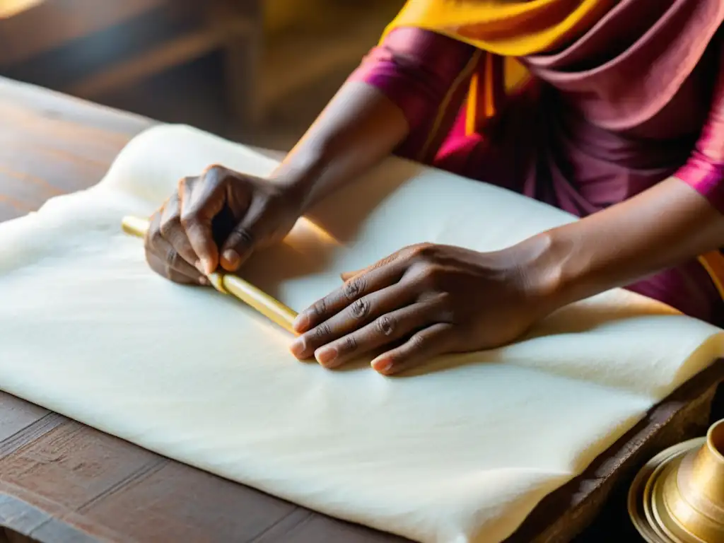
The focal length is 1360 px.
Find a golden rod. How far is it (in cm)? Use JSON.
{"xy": [231, 284], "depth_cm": 97.4}
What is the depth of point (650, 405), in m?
0.89
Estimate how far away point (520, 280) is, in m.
0.95
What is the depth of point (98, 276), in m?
1.00
